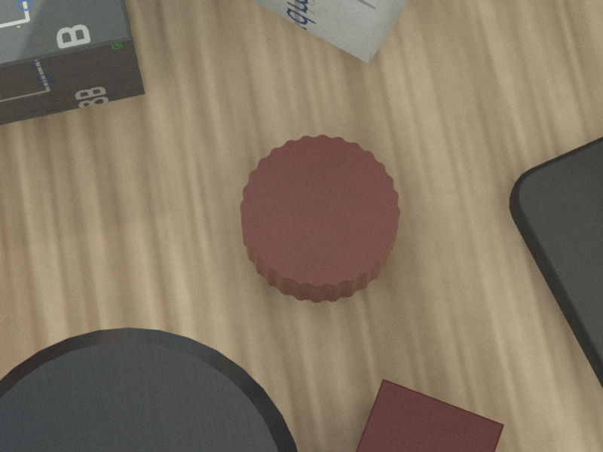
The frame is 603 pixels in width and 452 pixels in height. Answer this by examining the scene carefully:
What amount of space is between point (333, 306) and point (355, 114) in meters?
0.060

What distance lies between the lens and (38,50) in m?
0.398

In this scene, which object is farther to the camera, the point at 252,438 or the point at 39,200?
the point at 39,200

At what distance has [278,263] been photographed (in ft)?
1.319

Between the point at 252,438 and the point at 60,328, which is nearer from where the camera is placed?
the point at 252,438

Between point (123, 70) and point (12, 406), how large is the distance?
146 mm

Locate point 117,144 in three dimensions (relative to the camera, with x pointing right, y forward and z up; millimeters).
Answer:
(-54, 432, 24)

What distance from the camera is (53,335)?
414 mm

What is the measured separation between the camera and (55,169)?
1.408 ft

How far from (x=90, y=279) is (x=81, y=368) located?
122mm

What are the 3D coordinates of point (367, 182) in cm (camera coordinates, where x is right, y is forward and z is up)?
(1.9, 40.9, 1.2)

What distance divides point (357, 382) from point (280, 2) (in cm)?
11.6

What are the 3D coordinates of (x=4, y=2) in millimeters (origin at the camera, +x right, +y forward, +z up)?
(-82, 402, 62)

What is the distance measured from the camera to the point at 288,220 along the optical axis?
0.406 m

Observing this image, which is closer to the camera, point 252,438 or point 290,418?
point 252,438

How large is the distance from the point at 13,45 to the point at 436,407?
15.0 cm

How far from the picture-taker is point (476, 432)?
372 mm

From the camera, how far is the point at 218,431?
295mm

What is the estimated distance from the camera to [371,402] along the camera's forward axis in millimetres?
408

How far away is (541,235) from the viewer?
16.34 inches

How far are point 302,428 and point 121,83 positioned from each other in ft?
0.370
